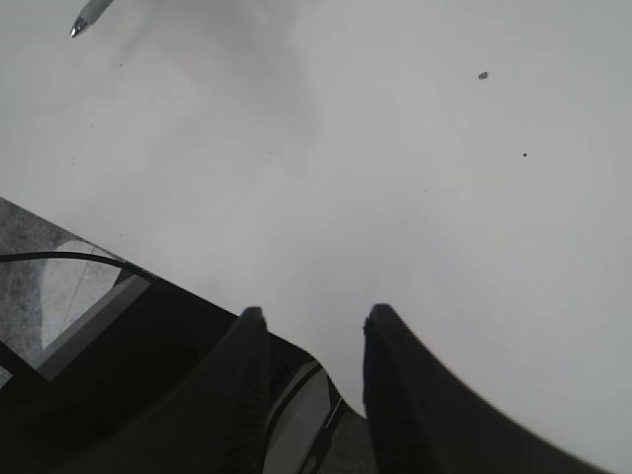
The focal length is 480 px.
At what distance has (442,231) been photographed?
13.86 inches

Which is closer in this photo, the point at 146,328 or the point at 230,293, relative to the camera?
the point at 230,293

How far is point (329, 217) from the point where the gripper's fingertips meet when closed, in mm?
243

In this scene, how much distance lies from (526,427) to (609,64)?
25.9 cm

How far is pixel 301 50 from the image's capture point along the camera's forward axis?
367 millimetres

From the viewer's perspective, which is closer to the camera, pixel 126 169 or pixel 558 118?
pixel 558 118

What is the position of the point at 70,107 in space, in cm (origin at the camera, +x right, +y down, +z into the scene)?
(-19.7, -8.9, 39.0)

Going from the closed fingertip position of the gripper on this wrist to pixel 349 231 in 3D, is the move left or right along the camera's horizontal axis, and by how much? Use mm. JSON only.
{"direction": "right", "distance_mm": 24}

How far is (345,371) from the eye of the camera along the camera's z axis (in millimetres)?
360

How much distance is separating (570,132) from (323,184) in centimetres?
17.7

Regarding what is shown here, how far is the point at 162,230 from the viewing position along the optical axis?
37.9 cm

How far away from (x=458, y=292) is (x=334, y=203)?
11.1 centimetres

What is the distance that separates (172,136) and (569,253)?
0.30m

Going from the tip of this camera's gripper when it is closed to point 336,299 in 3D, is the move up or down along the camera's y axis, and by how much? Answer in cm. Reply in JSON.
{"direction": "down", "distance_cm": 3.5}

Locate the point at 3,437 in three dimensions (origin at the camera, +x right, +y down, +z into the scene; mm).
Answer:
(-267, 186, 412)

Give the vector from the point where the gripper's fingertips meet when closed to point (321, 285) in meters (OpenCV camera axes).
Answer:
(0.004, 0.025, 0.242)

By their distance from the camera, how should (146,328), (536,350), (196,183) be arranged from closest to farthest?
(536,350), (196,183), (146,328)

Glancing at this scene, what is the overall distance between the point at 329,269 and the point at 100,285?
935mm

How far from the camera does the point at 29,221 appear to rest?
1.13 metres

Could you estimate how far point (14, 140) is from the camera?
0.40 metres

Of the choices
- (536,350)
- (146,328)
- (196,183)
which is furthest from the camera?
(146,328)

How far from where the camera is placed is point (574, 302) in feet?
1.11

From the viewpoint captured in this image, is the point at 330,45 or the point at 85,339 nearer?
the point at 330,45

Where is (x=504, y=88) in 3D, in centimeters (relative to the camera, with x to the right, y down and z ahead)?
(13.3, -9.3, 34.8)

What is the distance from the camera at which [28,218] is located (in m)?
1.13

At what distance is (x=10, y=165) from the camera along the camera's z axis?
39.6cm

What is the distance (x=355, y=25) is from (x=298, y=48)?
0.04 meters
